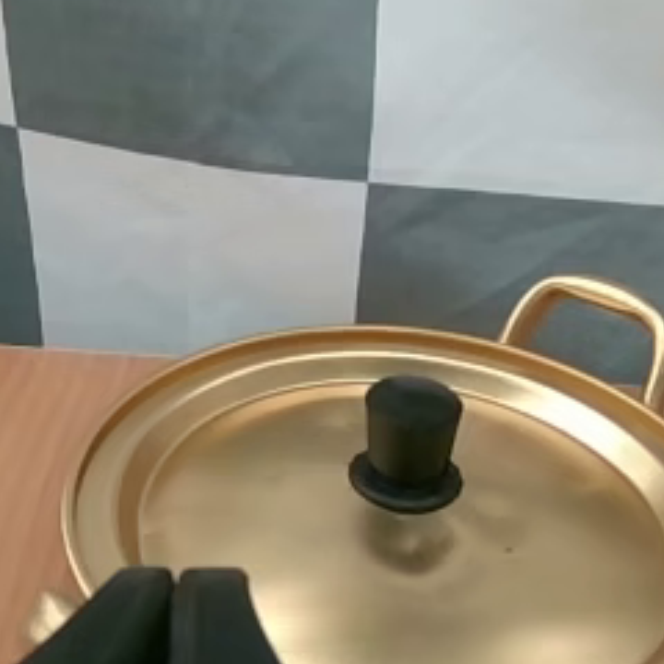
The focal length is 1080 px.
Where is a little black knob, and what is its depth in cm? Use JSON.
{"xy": [405, 444], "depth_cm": 25.5}
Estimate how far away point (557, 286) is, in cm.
33.5
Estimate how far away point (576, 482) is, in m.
0.287
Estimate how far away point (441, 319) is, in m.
0.464
